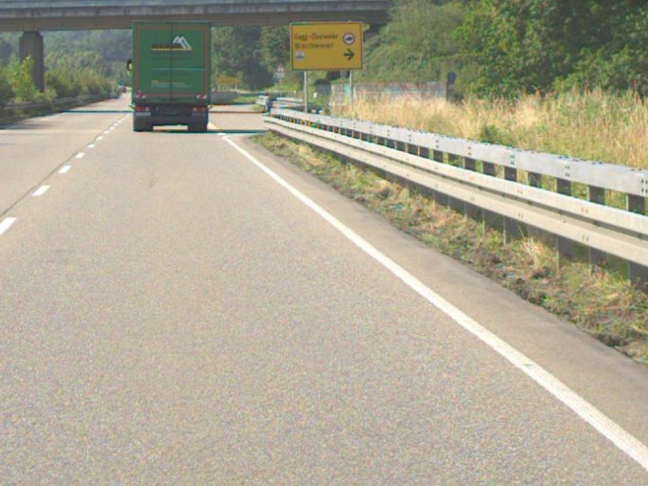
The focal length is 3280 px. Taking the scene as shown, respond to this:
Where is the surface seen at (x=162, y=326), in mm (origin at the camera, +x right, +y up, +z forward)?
(-1050, -542, 21246)

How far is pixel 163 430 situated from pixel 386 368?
3509 mm

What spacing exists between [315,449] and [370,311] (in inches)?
344

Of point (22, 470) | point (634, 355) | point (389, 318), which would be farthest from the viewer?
point (389, 318)

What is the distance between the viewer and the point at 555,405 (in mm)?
16160

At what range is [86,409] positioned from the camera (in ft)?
52.2

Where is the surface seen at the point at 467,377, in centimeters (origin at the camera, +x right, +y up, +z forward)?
(77, -72, 1768)

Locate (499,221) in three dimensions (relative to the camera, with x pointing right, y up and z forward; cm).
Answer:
(185, 23, 3477)

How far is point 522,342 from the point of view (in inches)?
789

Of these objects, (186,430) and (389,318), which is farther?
(389,318)

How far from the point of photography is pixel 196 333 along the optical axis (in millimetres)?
20674

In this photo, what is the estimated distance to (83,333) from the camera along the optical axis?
20.7 meters

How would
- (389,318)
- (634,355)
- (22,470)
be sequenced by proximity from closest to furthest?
(22,470) < (634,355) < (389,318)

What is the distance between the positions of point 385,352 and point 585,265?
8.17m

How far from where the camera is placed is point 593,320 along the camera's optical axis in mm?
22862

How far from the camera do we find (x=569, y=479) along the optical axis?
13151mm

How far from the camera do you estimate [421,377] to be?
1779 cm

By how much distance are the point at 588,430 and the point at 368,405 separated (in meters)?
1.51

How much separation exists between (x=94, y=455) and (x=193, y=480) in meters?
0.97

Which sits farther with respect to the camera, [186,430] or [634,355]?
[634,355]

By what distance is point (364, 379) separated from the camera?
57.6 feet

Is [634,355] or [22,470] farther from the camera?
[634,355]

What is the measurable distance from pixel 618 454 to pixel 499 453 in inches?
19.9
